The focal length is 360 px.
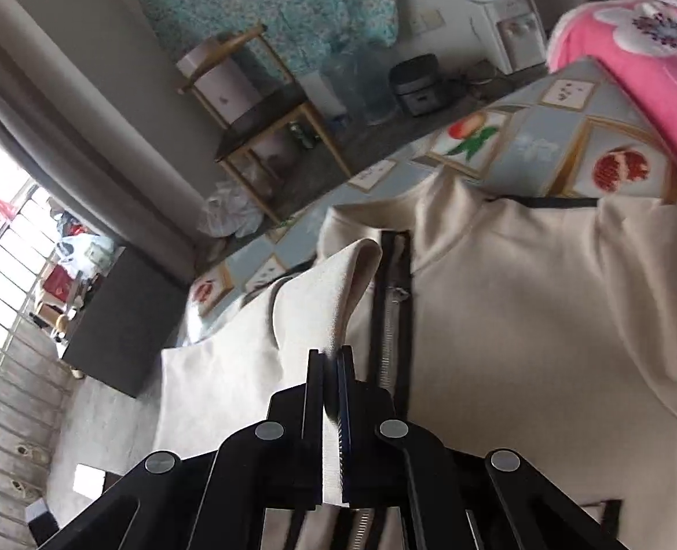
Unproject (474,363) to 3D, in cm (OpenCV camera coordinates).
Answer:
(10.0, 6.5, 24.3)

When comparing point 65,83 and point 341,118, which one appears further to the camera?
point 341,118

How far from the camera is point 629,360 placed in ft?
0.589

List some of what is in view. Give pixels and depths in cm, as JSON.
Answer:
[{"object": "cream jacket", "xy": [526, 310], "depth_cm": 24.2}, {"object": "metal zipper", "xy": [388, 350], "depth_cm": 28.6}]

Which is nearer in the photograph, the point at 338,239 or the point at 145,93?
the point at 338,239

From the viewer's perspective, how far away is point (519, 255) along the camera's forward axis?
26.6cm

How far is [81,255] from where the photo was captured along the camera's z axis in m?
1.207

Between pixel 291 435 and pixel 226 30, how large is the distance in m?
1.881

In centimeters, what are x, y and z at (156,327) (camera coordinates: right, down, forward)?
(-77.8, 22.6, 137.6)

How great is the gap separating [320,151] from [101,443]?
186.5 centimetres

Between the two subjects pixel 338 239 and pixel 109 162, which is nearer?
pixel 338 239

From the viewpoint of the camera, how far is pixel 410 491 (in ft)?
0.199

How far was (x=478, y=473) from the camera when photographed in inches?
2.76

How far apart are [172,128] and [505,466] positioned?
1726 mm

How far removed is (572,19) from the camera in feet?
1.326

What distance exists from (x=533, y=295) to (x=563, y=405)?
0.289ft

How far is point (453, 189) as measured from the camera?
1.009 feet

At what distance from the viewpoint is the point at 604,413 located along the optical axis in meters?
0.174
